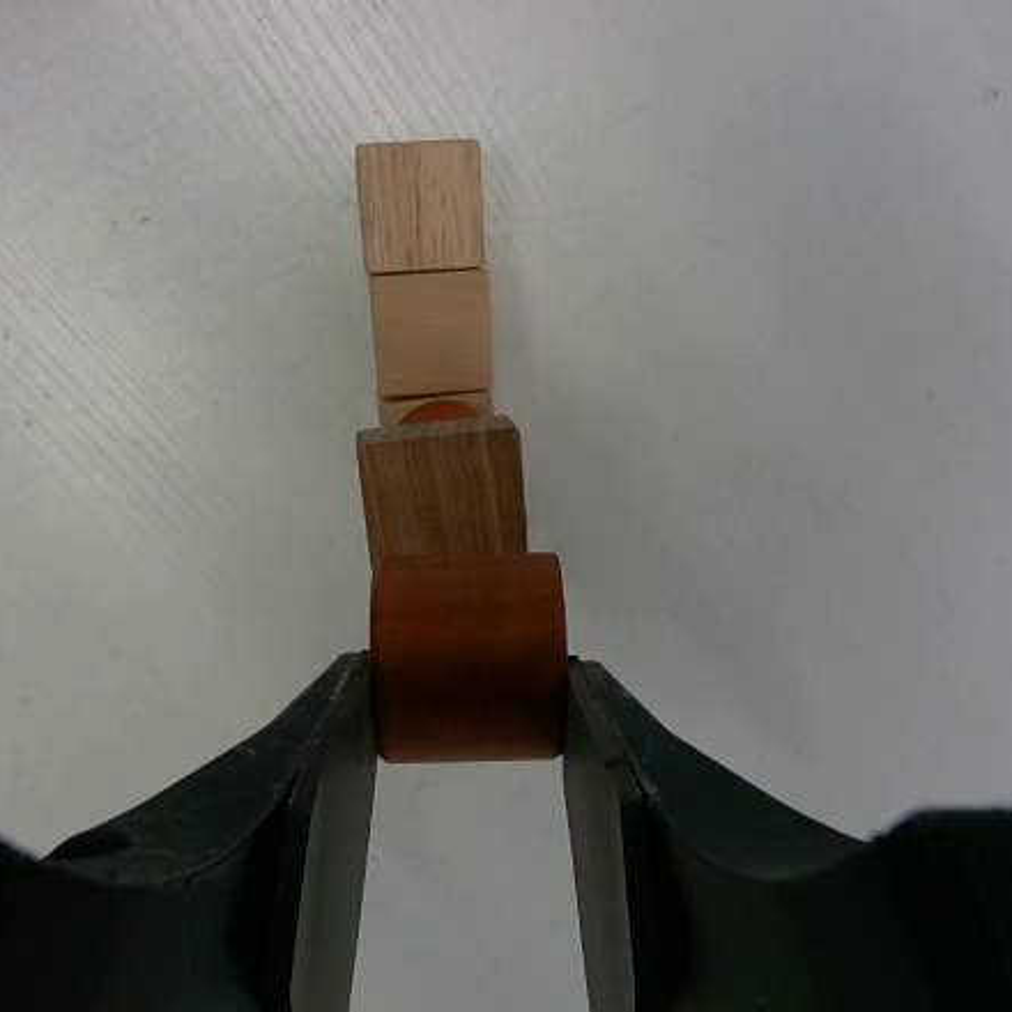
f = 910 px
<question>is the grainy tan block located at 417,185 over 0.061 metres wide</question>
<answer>no</answer>
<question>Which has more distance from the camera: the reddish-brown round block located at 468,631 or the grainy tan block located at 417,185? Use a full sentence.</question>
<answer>Seen from the camera, of the grainy tan block located at 417,185 and the reddish-brown round block located at 468,631 the further one is the grainy tan block.</answer>
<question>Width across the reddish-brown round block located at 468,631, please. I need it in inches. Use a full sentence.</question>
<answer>The width across the reddish-brown round block located at 468,631 works out to 1 inch.</answer>
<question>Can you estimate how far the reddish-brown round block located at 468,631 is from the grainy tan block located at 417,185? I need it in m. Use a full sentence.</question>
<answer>The grainy tan block located at 417,185 and the reddish-brown round block located at 468,631 are 0.13 metres apart.</answer>
